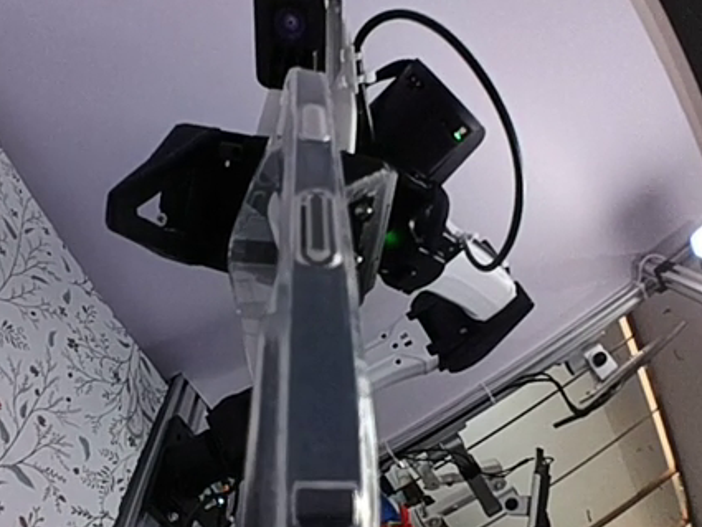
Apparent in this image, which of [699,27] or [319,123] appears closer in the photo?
[319,123]

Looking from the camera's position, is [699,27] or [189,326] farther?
[699,27]

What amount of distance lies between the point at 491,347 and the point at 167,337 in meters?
0.463

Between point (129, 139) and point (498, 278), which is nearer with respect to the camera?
point (498, 278)

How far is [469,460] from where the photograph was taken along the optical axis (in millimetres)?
887

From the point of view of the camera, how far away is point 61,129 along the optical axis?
0.701 m

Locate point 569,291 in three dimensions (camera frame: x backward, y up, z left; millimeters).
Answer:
(-863, -45, -351)

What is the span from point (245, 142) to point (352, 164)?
68 mm

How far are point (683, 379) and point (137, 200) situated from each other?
14.830 feet

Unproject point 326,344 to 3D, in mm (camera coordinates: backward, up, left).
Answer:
(-66, -10, 3)

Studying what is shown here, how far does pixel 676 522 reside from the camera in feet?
15.595

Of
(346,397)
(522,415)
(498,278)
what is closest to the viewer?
(346,397)

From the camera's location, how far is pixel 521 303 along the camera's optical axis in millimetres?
560

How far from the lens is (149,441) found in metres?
0.617

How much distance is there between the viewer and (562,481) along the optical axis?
14.898 feet

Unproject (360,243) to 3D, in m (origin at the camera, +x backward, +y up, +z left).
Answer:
(-0.237, 0.008, -0.004)

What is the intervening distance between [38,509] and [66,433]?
0.349 ft

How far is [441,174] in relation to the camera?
34.4cm

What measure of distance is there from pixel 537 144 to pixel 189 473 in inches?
25.71

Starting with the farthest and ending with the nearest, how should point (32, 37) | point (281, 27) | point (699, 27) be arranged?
point (699, 27)
point (32, 37)
point (281, 27)

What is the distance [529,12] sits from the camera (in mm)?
751

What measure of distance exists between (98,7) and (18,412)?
55.1 cm

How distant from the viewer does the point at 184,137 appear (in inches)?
9.42
